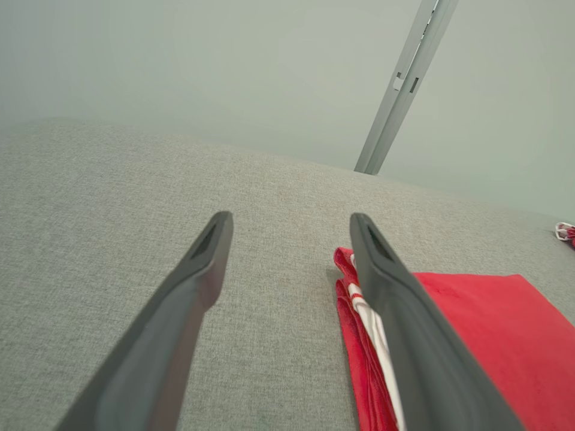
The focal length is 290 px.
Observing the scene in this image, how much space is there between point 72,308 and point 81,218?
0.299 feet

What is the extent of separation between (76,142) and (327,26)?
533mm

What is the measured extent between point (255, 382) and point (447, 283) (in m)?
0.185

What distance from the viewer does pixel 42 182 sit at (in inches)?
10.44

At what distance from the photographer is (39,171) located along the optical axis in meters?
0.278

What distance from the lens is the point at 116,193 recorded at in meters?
0.275

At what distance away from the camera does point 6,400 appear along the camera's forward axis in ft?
0.454

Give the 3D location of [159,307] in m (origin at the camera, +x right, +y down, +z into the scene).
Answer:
(-0.030, 0.021, 0.067)

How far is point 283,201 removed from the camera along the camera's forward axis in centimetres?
33.1

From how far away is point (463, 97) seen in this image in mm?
699

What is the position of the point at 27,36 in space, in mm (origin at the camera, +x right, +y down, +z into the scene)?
(-571, -394, 582)

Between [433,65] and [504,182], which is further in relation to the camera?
[504,182]

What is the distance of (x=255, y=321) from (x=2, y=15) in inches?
33.47

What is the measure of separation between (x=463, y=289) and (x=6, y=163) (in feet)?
1.507

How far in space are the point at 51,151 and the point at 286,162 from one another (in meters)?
0.294

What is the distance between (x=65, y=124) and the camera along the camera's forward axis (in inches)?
14.99

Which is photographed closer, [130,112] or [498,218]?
[498,218]

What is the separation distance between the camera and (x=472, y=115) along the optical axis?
0.725 metres

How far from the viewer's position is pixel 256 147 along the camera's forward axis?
2.460 feet

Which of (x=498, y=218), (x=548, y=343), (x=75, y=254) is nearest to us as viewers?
(x=75, y=254)

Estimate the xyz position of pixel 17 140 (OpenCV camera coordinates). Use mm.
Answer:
(-321, -89, 323)

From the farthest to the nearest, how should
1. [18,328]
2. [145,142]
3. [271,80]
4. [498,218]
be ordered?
[271,80] > [498,218] > [145,142] > [18,328]

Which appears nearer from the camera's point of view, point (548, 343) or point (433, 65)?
point (548, 343)
